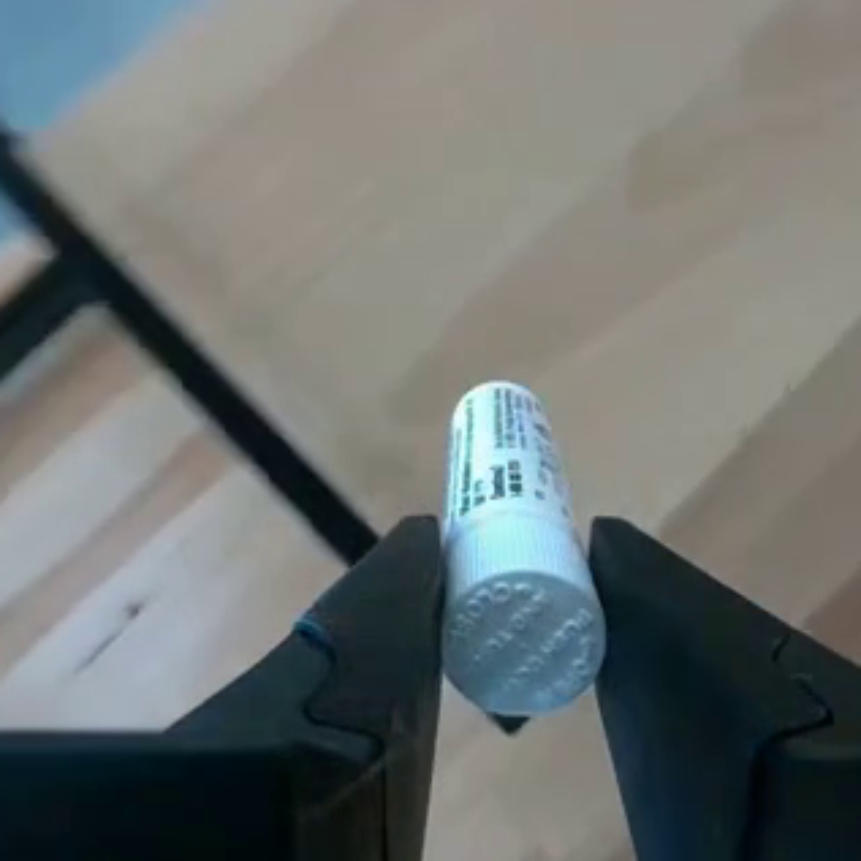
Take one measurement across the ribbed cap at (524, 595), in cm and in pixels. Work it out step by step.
Physical size ≈ 2.1 cm
Opposite edges: (524, 514), (524, 712)
Size in pixels = 712 − 514 = 198 px
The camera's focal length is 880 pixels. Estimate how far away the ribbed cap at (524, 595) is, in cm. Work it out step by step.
Distance = focal length × physical size ÷ size in pixels = 880 × 2.1 ÷ 198 = 9.3 cm
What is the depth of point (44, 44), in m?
1.166
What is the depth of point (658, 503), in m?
0.241
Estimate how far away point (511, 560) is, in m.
0.091
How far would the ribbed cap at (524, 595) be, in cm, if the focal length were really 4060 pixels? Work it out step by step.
Distance = focal length × physical size ÷ size in pixels = 4060 × 2.1 ÷ 198 = 43.1 cm
